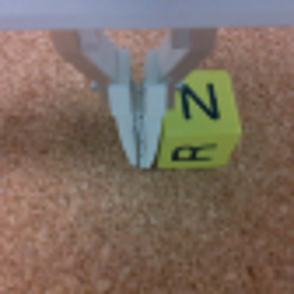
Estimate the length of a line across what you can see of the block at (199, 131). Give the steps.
Real size ≈ 4.5 cm
Opposite edges: (199, 71), (199, 166)
Size in pixels = 166 - 71 = 95 px
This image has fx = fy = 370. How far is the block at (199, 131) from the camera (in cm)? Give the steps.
Distance = focal length · real size / size in pixels = 370 · 4.5 / 95 = 17.5 cm
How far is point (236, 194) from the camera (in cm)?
18.2
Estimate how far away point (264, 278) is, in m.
0.163
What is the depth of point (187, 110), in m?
0.161
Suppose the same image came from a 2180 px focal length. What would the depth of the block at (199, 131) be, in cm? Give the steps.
Distance = focal length · real size / size in pixels = 2180 · 4.5 / 95 = 103.3 cm
